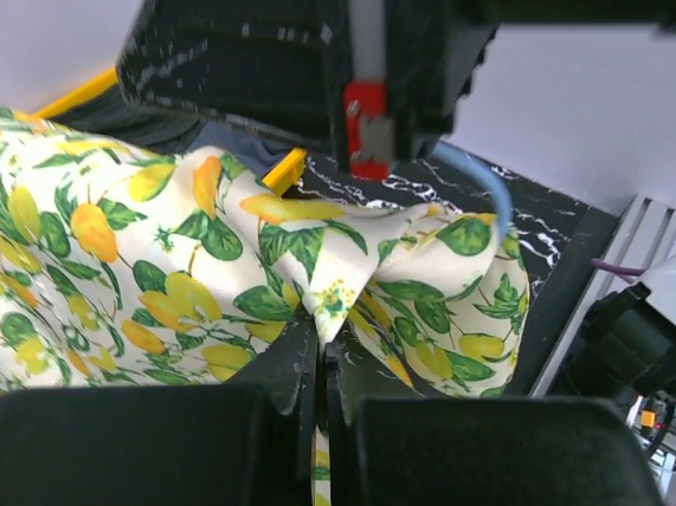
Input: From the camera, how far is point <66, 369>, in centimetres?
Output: 22.8 cm
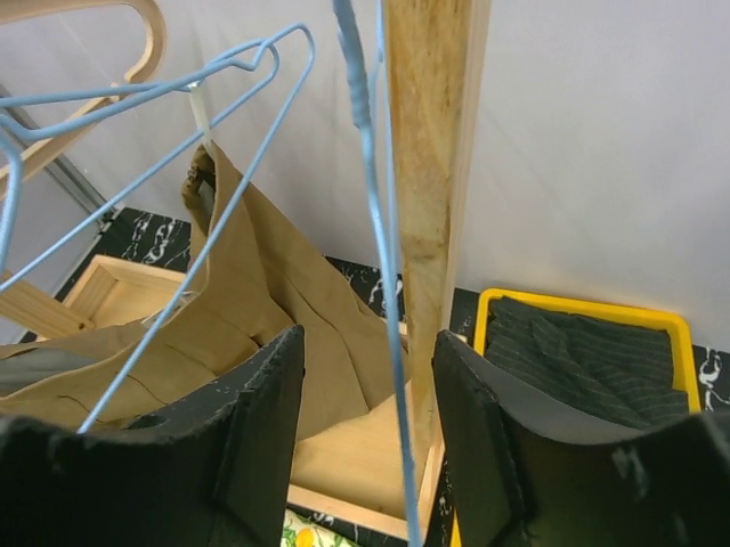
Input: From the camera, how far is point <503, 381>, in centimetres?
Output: 9.5 cm
